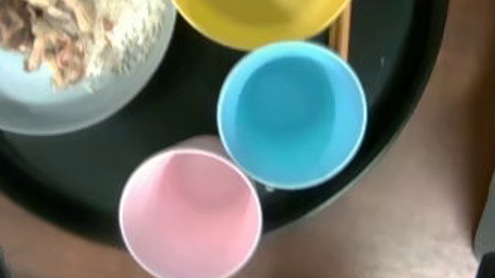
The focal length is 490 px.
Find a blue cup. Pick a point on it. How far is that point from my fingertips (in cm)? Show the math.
Where the fingertips would meet: pixel (238, 276), depth ≈ 9.5 cm
Blue cup: pixel (292, 102), depth ≈ 33.4 cm
Forward = object depth - fingertip depth = 33.4 - 9.5 = 23.9 cm
Right of the fingertips ≈ 3.6 cm
Down from the fingertips ≈ -3.2 cm
Distance = √(forward² + right² + down²) = √(23.9² + 3.6² + (-3.2)²) = 24.4 cm
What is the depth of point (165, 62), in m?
0.337
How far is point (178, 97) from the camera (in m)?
0.339
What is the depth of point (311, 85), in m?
0.329
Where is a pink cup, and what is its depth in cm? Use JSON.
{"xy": [189, 212], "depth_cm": 32.0}
